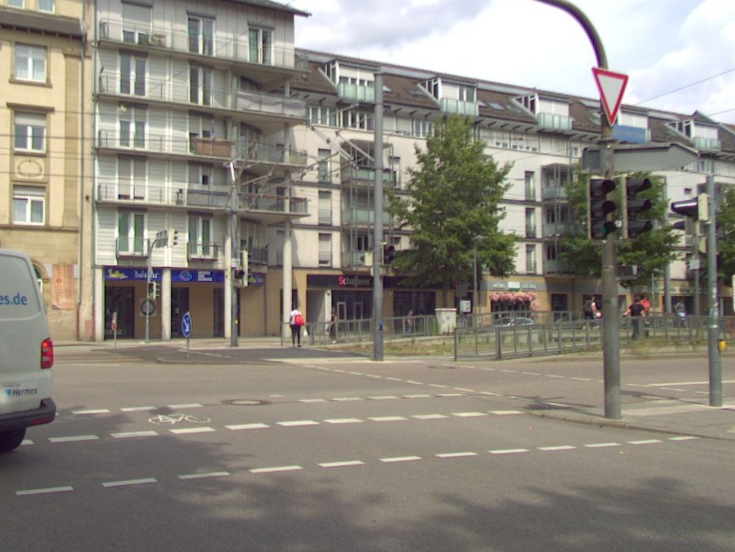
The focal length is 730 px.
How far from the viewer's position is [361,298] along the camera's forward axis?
166 ft

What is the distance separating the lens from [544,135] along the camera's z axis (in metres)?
60.8

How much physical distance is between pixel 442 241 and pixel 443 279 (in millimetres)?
2388

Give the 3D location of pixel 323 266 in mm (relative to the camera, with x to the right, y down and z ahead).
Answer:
(-3016, -624, 48953)

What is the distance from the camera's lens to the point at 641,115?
67.3 metres

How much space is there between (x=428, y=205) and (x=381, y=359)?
2184cm

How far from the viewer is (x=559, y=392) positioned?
584 inches

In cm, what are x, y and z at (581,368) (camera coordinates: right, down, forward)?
(586, 251, 2200)

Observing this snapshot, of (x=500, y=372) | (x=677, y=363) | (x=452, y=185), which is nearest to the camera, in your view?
(x=500, y=372)

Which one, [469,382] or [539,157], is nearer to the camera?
[469,382]

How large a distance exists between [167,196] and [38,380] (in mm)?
34103

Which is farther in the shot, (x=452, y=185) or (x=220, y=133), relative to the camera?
(x=452, y=185)

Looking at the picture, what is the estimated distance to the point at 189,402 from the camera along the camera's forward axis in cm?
1181

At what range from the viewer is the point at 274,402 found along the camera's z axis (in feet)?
39.5

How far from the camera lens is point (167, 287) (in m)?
38.5

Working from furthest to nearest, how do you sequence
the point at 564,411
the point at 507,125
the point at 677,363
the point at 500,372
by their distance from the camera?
the point at 507,125
the point at 677,363
the point at 500,372
the point at 564,411

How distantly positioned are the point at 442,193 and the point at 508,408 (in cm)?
3299

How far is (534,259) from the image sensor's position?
59542 millimetres

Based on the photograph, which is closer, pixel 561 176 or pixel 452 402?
pixel 452 402

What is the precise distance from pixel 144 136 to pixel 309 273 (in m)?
14.7

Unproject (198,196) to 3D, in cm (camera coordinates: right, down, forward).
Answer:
(-920, -420, 3910)

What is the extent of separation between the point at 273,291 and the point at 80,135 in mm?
15831

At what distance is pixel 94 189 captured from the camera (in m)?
36.4
